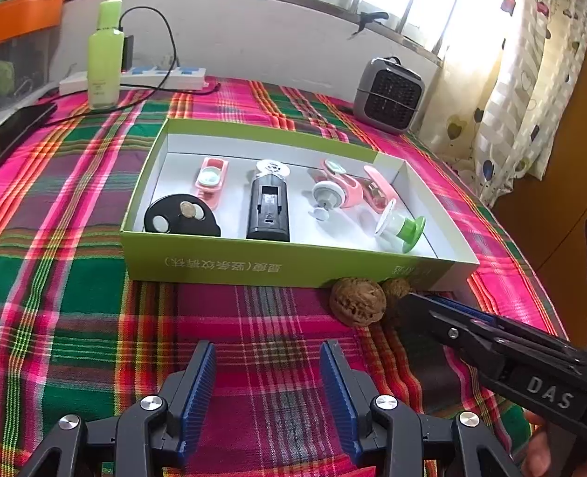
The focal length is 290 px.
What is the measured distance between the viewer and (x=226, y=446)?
9.4 centimetres

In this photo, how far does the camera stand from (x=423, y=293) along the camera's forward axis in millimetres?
198

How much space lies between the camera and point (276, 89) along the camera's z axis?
51.1 centimetres

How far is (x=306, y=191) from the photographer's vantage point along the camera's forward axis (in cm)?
24.5

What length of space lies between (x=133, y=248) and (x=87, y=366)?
6.1 centimetres

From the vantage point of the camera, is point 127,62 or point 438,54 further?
point 438,54

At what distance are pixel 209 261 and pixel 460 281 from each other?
0.620 feet

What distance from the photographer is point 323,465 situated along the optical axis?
9.8cm

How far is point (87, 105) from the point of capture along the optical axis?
295mm

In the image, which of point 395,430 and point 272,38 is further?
point 272,38

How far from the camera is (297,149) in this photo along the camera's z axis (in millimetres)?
260

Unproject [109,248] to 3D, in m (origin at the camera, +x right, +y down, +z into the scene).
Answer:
(-0.109, 0.003, 0.146)

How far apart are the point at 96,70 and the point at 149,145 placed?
0.544 feet

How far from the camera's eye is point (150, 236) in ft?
0.386

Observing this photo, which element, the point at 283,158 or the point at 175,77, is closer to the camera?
the point at 283,158

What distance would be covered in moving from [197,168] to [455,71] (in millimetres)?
756

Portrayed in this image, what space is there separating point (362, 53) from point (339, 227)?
0.602 meters

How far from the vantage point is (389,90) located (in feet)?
1.451

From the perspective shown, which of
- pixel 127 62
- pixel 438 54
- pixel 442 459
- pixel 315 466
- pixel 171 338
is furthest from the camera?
pixel 438 54

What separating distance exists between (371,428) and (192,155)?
243 millimetres

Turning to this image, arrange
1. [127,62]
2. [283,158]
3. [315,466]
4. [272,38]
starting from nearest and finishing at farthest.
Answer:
[315,466] < [283,158] < [127,62] < [272,38]

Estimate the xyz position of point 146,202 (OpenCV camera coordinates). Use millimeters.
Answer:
(-92, -25, 165)

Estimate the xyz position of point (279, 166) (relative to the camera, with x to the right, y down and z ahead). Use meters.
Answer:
(-0.010, -0.058, 0.225)
